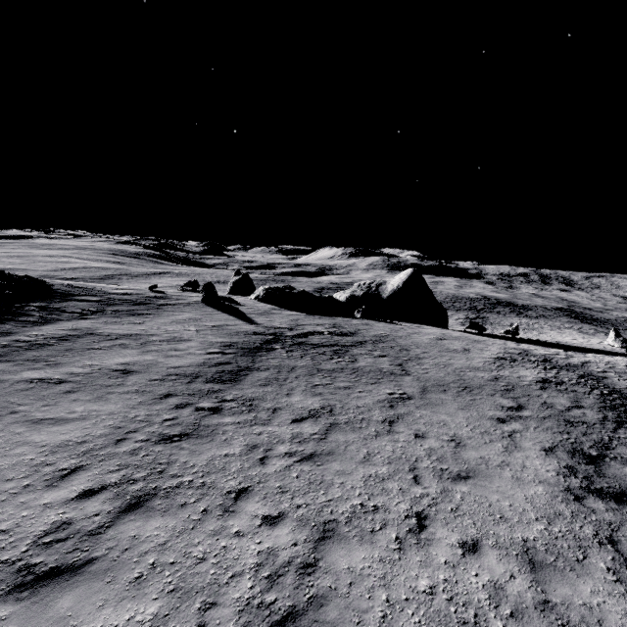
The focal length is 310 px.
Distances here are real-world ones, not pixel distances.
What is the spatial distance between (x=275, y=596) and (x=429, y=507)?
13.1 feet

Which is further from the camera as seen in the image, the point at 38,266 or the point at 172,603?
the point at 38,266

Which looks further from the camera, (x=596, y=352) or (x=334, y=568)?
(x=596, y=352)

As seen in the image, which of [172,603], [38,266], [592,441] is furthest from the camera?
[38,266]

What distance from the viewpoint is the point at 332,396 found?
12820 millimetres

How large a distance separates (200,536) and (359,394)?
325 inches

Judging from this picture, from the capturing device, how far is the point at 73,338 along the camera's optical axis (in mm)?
16344

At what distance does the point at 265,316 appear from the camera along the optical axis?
81.3ft

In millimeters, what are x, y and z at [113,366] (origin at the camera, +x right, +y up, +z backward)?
(-8727, -2326, -13656)

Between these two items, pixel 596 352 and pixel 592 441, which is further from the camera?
pixel 596 352

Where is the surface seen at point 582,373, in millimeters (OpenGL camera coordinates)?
(15963, -3576, -18609)

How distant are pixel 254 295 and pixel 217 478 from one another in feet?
89.2

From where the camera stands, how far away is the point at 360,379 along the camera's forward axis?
14.8 meters

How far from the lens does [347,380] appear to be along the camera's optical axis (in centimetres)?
1452

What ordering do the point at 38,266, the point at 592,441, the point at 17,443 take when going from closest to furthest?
the point at 17,443 → the point at 592,441 → the point at 38,266

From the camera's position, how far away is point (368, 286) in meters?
39.4

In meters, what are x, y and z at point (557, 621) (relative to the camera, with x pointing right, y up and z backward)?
(4.03, -5.08, -5.16)

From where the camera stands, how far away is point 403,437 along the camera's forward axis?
10.3 metres

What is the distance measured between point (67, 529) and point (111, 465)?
1.87 meters

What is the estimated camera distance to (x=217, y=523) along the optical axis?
648 centimetres

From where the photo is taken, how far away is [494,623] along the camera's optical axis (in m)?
5.06

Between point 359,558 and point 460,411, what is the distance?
820 centimetres

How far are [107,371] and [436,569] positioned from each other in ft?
43.8
